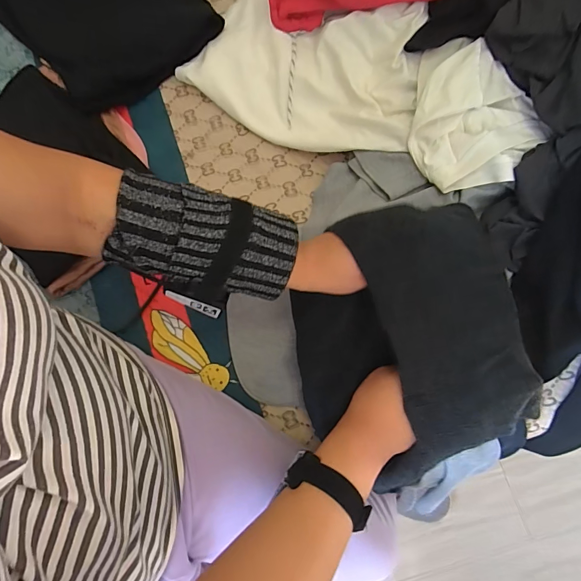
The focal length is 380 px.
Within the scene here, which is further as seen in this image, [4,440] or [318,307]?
[318,307]

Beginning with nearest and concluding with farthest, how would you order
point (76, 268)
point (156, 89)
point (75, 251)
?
point (75, 251) < point (76, 268) < point (156, 89)

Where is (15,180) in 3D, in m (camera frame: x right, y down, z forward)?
(-0.190, -0.076, 0.261)

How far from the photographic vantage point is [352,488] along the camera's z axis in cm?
32.2

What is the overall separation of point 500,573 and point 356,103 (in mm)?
1026

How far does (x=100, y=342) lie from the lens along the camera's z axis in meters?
0.354

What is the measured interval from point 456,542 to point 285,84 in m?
1.010

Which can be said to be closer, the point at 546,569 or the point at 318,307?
the point at 318,307

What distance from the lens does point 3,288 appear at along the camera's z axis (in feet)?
0.727

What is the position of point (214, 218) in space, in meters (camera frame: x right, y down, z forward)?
(-0.069, -0.065, 0.342)

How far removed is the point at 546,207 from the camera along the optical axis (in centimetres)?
45.6

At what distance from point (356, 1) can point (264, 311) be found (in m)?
0.447

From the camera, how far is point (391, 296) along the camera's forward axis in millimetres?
352

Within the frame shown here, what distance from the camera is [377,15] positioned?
524mm

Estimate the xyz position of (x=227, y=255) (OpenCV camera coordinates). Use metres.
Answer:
(-0.058, -0.032, 0.347)

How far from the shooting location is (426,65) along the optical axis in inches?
19.65

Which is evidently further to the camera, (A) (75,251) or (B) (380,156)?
(B) (380,156)

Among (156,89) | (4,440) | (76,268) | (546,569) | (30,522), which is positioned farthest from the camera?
(546,569)

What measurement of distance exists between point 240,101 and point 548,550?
1134 millimetres

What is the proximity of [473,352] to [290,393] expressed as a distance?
255mm

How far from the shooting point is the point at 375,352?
16.34 inches

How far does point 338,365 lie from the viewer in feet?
1.409

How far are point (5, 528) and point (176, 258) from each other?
214 millimetres
